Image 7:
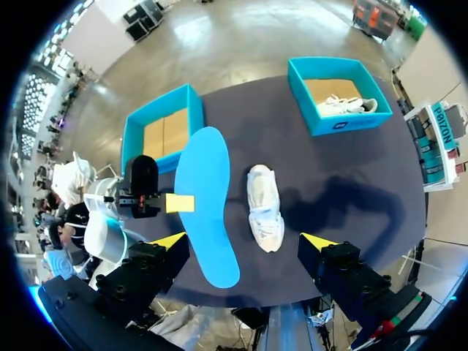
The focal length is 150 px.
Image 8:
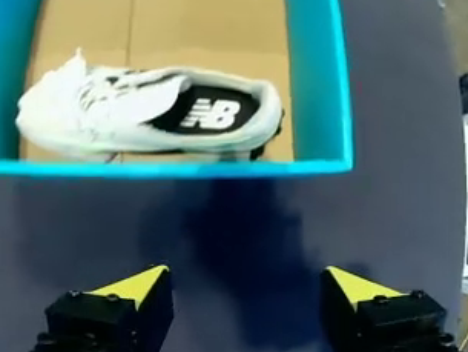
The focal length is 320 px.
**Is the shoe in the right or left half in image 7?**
Right.

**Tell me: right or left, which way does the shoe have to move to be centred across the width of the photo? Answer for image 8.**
Right.

